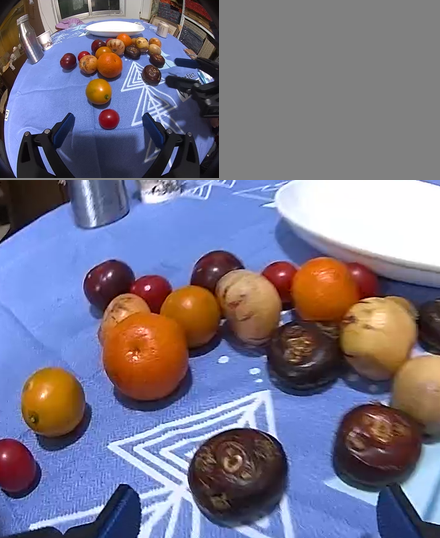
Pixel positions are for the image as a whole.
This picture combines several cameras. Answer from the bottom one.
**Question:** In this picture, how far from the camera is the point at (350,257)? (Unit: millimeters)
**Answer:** Estimated at 253 millimeters.

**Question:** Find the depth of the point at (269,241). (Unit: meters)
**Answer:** Around 0.34 meters.

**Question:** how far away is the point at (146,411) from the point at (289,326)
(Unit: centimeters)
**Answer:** The distance is about 9 centimeters.

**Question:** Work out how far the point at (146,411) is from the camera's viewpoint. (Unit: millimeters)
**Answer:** 208 millimeters from the camera.

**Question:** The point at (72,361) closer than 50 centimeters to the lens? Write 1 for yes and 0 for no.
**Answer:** 1

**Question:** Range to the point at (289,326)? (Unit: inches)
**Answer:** It's roughly 8 inches from the lens.

